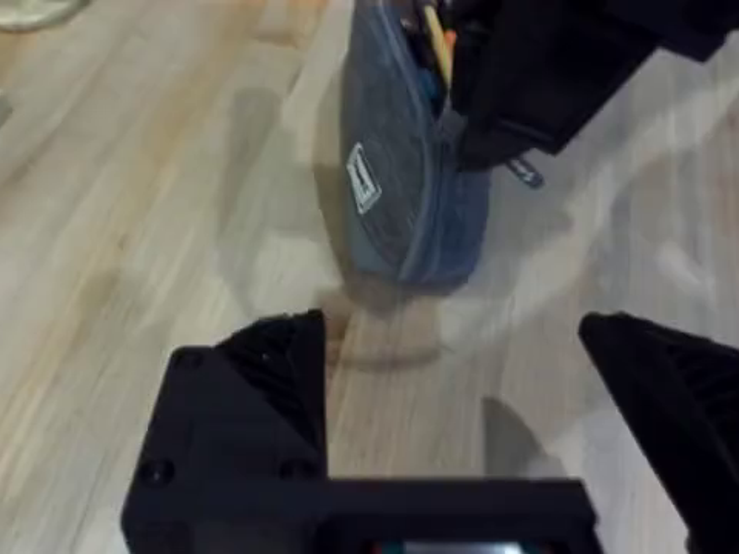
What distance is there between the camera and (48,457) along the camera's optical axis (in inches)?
10.48

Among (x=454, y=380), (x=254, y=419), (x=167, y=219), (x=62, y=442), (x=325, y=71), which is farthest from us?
(x=325, y=71)

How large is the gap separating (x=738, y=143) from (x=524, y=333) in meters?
0.25

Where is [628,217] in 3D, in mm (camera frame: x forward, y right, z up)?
(390, 173, 40)

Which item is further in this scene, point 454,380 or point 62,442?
point 454,380

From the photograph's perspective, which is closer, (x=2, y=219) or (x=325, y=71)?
(x=2, y=219)

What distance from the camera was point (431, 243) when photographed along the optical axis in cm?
29.6

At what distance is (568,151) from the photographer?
414mm

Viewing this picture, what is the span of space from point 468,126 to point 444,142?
5.3cm

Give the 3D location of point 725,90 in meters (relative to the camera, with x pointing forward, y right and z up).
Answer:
(0.469, 0.282, 0.148)

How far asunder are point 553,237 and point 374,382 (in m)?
0.16

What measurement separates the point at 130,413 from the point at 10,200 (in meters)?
0.16

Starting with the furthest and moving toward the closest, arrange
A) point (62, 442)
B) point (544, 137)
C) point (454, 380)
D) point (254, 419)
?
point (454, 380)
point (62, 442)
point (544, 137)
point (254, 419)

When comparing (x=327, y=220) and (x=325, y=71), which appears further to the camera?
(x=325, y=71)

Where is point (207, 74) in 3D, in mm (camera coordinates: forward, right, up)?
(408, -120, 150)

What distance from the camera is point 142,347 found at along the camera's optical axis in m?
0.30

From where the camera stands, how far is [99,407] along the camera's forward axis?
11.08 inches

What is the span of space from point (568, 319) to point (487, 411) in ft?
0.27

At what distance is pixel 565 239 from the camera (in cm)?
37.5

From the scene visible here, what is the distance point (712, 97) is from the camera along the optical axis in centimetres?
46.2

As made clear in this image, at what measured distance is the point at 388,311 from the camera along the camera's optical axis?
13.05 inches

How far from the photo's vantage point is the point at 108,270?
32.1cm

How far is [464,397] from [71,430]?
207 millimetres
